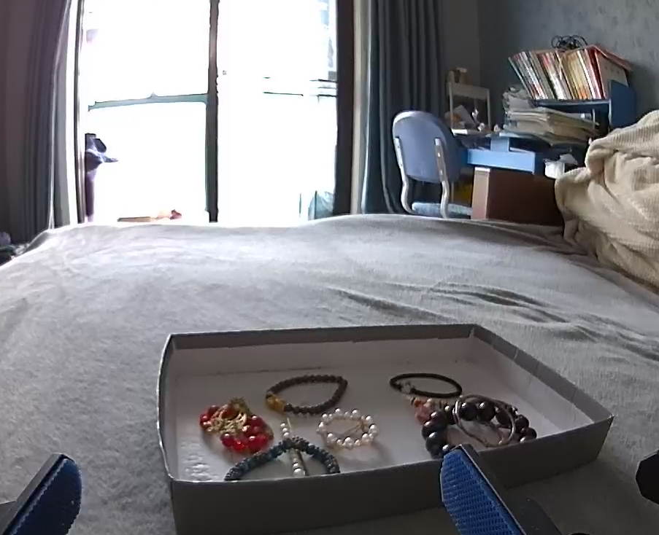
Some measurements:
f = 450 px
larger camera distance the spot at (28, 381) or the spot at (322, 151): spot at (322, 151)
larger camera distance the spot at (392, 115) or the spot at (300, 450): spot at (392, 115)
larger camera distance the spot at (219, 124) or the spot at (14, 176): spot at (219, 124)
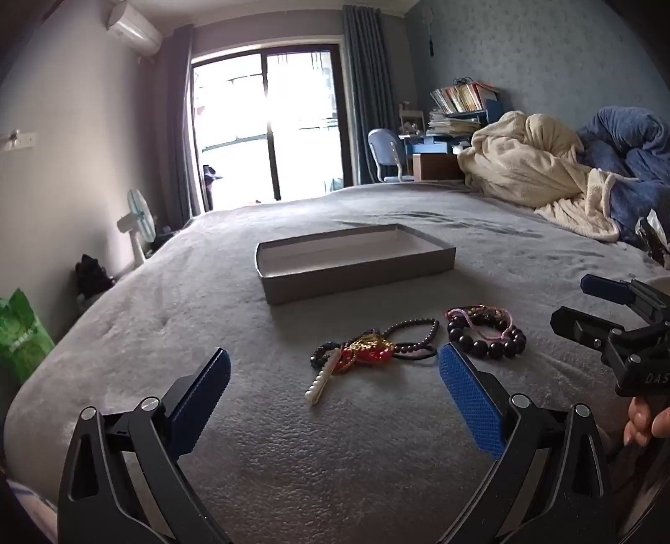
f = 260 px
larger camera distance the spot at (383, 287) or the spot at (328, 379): spot at (383, 287)
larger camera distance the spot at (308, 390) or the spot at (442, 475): spot at (308, 390)
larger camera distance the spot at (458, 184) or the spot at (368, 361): spot at (458, 184)
